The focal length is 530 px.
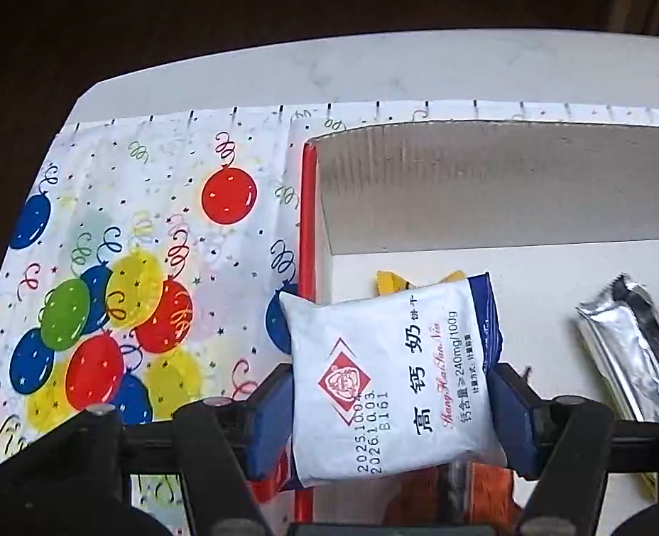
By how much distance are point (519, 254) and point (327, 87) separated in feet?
0.684

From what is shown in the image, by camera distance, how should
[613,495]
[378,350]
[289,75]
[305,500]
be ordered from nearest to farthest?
[378,350], [305,500], [613,495], [289,75]

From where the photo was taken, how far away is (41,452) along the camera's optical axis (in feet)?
0.264

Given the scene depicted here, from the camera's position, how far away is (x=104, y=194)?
1.270ft

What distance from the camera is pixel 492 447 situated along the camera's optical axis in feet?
0.451

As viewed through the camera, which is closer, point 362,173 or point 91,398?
point 362,173

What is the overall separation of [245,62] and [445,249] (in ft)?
0.838

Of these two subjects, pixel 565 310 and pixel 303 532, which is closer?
pixel 303 532

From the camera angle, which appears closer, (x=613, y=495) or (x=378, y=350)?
(x=378, y=350)

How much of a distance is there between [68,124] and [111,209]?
130mm

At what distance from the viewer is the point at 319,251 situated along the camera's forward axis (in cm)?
25.2

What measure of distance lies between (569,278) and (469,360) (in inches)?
7.91

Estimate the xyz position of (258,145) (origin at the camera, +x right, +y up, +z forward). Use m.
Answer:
(-0.054, 0.092, 0.392)

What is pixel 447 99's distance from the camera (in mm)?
397

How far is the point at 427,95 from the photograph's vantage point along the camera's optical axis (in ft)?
1.318

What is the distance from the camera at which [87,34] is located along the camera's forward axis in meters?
1.749

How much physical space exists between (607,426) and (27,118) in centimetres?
190.4

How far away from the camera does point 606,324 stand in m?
0.268

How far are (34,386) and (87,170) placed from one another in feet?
0.594

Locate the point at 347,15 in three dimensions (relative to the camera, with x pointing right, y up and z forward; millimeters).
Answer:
(43, 813, 1587)

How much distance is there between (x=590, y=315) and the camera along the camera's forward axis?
27.3cm

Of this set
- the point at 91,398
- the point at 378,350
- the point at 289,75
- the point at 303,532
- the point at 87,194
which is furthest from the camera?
the point at 289,75

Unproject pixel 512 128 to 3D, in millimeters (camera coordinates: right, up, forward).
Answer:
(89, 69, 244)
